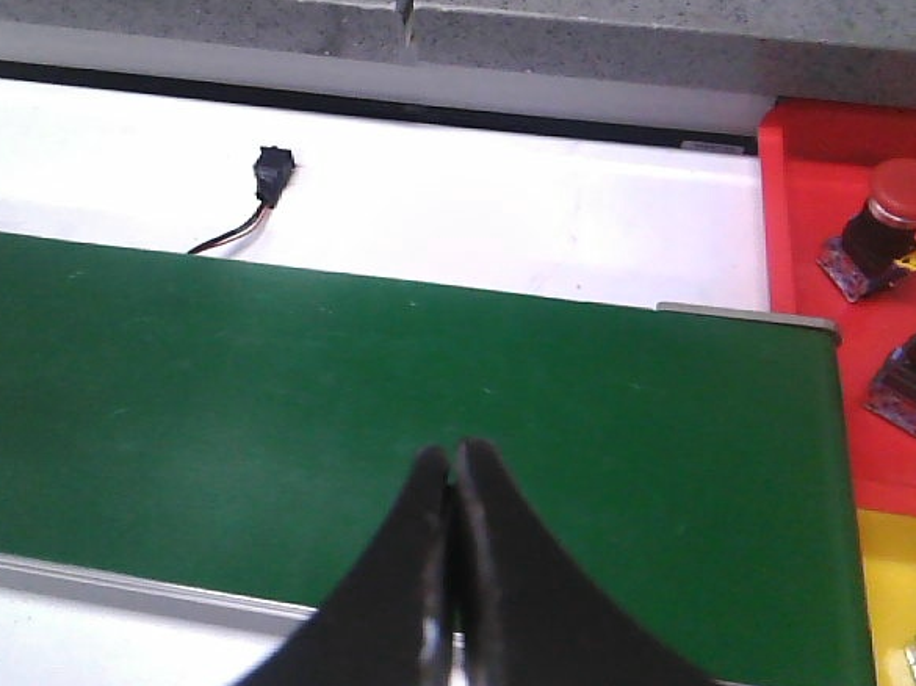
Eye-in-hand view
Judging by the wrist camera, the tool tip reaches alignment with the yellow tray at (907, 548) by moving down.
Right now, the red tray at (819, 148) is 0.434 m from the gripper tips.
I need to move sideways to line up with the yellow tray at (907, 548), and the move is 0.197 m right.
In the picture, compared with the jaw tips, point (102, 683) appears lower.
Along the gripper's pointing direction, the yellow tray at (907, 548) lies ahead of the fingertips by 0.183 m.
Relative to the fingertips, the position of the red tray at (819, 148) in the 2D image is higher.
